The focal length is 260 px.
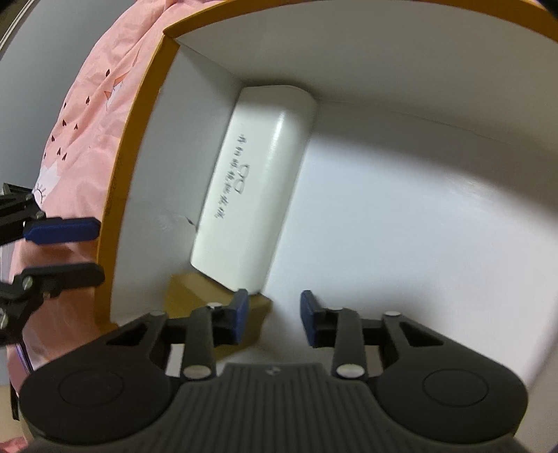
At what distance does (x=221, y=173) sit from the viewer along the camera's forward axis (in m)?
0.201

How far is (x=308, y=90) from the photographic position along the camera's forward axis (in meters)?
0.174

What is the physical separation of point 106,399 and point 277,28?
6.13 inches

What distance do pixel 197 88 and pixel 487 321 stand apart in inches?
9.95

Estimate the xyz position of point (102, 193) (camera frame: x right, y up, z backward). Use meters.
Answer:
(-0.146, 0.035, -0.184)

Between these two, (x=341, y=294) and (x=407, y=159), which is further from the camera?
(x=341, y=294)

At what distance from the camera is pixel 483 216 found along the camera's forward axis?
124 mm

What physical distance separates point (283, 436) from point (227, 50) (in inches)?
7.36

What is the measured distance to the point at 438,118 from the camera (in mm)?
131

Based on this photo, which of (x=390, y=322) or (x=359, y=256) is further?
(x=359, y=256)

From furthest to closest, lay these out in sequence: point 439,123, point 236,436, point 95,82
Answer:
point 95,82 > point 439,123 > point 236,436

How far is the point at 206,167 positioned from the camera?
198 mm

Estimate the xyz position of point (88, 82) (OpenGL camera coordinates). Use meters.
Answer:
(-0.348, 0.286, -0.333)

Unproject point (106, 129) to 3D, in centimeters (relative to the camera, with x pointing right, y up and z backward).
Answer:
(-16.3, 10.3, -20.1)

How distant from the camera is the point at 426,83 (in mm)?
102

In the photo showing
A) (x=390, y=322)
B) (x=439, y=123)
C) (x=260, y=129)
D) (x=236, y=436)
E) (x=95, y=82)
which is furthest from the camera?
(x=95, y=82)

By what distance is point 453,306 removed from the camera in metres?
0.133

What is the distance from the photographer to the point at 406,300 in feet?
0.493

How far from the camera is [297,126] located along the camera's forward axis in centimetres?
17.8

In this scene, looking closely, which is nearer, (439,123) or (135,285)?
(439,123)

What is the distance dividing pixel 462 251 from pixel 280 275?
0.432 feet

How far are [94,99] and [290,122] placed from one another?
373 mm

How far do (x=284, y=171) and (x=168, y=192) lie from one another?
3.36 inches
